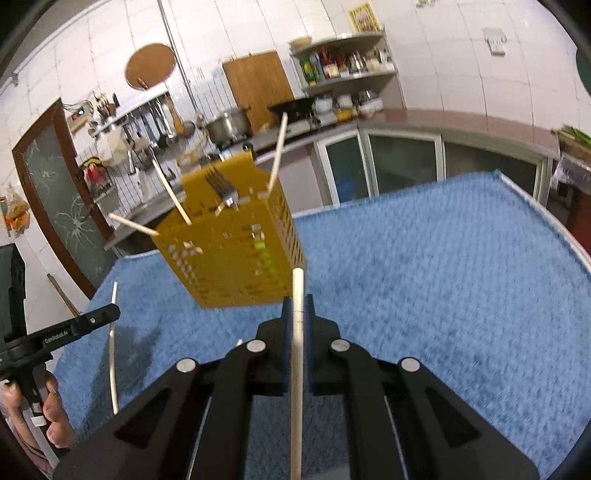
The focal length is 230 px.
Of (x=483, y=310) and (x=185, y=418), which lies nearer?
(x=185, y=418)

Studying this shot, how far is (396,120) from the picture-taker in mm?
979

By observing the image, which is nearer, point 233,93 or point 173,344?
point 173,344

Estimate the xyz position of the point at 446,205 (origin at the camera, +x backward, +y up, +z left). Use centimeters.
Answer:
(-31.5, 6.2, -25.0)

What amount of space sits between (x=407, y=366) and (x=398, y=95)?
1.838 m

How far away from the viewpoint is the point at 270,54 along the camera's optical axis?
1.235 metres

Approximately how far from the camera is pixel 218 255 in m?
0.231

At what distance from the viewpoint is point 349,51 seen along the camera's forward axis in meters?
1.229

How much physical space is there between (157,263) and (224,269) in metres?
0.314

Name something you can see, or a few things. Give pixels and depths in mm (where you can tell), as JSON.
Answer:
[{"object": "thicker pale wooden handle", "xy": [297, 284]}, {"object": "holder", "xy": [229, 266], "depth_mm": 238}]

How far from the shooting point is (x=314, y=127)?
1.130 meters

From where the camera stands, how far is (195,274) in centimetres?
25.2

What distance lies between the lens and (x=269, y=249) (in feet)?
0.726

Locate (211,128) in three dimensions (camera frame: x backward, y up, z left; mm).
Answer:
(-1052, 615, 454)

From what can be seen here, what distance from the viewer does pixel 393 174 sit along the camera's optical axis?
46.84 inches

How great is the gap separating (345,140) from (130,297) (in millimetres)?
1239

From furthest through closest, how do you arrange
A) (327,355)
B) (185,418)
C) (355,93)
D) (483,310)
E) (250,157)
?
(355,93)
(250,157)
(483,310)
(327,355)
(185,418)

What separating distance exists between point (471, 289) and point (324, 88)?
1.788 meters
